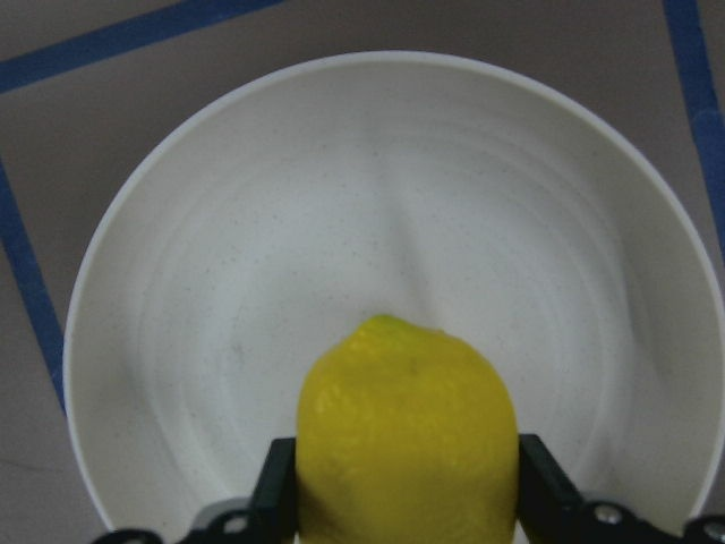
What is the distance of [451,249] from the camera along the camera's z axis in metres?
0.173

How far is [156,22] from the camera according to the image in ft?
0.566

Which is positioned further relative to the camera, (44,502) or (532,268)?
(44,502)

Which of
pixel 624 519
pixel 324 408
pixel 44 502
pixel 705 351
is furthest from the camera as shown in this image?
pixel 44 502

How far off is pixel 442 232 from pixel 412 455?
2.94 inches

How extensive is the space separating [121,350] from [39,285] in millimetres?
45

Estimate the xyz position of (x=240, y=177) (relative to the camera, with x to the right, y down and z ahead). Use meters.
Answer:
(-0.039, -0.030, 0.167)

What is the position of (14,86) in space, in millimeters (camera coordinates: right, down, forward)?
(-119, -63, 177)

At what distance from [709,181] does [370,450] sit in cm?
13.8

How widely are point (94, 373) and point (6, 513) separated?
0.086m

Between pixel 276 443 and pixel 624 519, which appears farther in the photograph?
pixel 276 443

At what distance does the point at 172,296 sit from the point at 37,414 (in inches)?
2.91

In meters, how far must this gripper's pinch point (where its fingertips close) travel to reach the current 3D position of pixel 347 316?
0.049

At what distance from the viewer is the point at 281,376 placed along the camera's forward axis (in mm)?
181

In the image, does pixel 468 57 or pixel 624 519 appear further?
pixel 468 57

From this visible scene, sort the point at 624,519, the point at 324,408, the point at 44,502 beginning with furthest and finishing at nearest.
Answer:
1. the point at 44,502
2. the point at 324,408
3. the point at 624,519

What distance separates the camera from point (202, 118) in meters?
0.148

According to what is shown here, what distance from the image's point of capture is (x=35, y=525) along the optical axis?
19.9 centimetres

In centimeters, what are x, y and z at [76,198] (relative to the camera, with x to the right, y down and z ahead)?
(-9.9, -2.5, 18.1)

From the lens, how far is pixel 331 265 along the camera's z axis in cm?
17.6

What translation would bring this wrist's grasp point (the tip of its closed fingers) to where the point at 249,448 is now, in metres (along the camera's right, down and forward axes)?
(-0.052, 0.004, 0.025)

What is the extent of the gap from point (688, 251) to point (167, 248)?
157 mm

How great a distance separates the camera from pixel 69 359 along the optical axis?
158 millimetres

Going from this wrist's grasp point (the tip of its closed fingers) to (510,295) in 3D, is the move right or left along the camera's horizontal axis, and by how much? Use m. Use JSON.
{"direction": "right", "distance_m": 0.036}

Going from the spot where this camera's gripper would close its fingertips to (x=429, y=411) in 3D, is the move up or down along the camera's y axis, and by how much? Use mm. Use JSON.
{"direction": "up", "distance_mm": 24}

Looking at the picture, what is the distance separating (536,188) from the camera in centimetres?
16.4

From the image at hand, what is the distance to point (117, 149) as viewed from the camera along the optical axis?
178 mm
